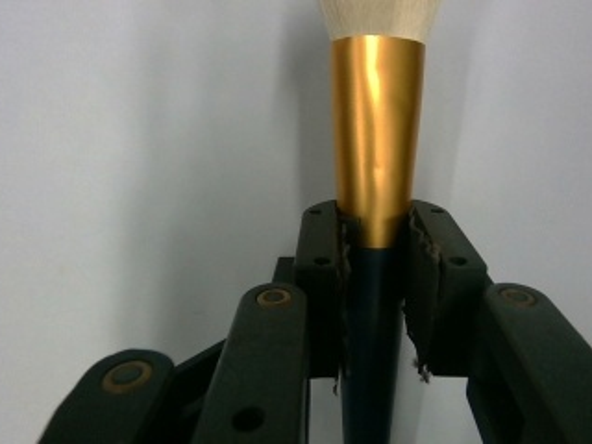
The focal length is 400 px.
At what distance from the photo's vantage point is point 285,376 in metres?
0.054

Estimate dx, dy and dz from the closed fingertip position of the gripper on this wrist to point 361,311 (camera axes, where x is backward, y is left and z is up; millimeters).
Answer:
(21, 6, -13)

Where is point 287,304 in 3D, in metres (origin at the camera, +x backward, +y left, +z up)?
(-0.070, 0.001, -0.014)

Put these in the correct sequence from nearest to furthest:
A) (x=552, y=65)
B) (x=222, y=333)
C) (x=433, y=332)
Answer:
(x=433, y=332)
(x=552, y=65)
(x=222, y=333)

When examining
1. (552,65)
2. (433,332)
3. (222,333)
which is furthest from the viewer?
(222,333)

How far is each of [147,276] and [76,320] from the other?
0.032 m

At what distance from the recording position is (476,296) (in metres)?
0.072

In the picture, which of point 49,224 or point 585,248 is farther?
point 49,224

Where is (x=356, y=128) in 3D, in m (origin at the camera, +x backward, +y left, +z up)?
(-0.086, -0.013, 0.020)

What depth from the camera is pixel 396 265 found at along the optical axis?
0.091 m

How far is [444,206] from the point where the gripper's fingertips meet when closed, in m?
0.033

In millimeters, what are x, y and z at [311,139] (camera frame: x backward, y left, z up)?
(-129, -5, 26)

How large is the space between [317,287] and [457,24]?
0.314ft

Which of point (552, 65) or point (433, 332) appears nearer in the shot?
point (433, 332)

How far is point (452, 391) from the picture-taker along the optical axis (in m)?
0.132

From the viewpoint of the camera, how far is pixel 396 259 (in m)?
0.091

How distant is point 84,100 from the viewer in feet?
0.463

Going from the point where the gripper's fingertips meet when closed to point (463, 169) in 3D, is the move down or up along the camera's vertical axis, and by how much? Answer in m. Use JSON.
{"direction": "up", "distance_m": 0.024}

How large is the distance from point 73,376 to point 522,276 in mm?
162

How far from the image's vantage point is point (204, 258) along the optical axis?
0.457ft

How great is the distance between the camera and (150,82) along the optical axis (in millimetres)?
136

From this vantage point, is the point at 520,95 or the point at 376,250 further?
the point at 520,95

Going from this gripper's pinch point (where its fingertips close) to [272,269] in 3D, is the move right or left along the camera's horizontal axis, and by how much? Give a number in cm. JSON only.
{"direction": "left", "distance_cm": 2.8}

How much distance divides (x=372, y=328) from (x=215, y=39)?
10.1 cm

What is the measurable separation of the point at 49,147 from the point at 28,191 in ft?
0.058

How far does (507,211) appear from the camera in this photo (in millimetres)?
123
